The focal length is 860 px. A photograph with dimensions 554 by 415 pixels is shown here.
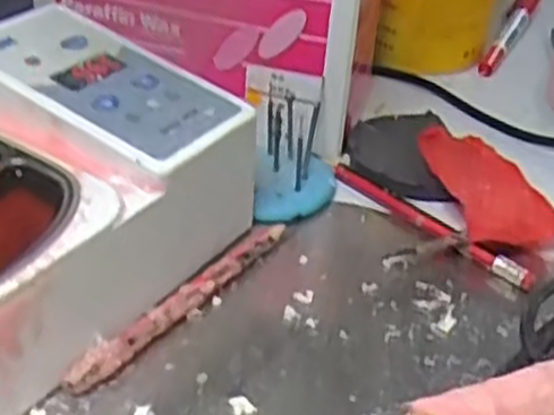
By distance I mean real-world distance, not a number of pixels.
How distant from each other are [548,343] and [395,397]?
0.217 feet

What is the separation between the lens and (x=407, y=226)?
1.254 feet

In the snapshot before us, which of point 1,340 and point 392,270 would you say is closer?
point 1,340

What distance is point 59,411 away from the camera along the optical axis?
285mm

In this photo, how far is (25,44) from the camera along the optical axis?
0.347 meters

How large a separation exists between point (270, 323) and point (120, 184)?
75 millimetres

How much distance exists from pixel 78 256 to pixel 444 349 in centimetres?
13.7

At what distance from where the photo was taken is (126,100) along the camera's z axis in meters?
0.330

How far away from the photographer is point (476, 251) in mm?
360

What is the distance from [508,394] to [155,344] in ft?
0.408

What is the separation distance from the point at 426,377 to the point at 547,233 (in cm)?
10.4

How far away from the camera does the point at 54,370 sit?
28.6 centimetres

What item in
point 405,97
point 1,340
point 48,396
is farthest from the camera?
point 405,97

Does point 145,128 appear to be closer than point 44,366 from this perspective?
No

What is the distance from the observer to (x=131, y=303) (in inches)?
12.21

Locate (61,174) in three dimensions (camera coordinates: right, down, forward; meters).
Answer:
(-0.074, -0.011, 0.305)

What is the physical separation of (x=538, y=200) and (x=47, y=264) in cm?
22.6

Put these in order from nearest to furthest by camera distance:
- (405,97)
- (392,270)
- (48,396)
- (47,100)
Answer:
(48,396) → (47,100) → (392,270) → (405,97)

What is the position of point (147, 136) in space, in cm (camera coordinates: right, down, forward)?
(-4.6, -2.5, 31.3)

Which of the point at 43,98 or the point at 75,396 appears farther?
the point at 43,98

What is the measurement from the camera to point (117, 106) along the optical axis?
32.6cm

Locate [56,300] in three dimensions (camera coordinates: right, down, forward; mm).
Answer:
(-69, 29, 274)

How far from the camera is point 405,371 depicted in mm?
310
